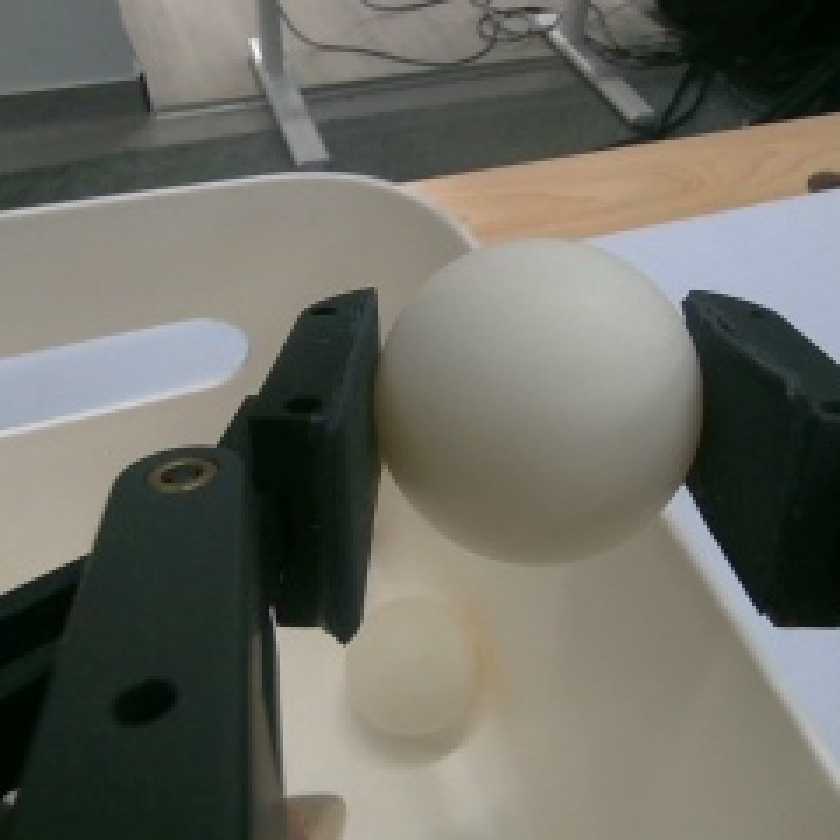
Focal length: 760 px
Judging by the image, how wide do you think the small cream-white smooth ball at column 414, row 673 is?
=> Probably around 4.2 cm.
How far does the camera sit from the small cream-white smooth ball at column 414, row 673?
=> That's 24.9 cm.
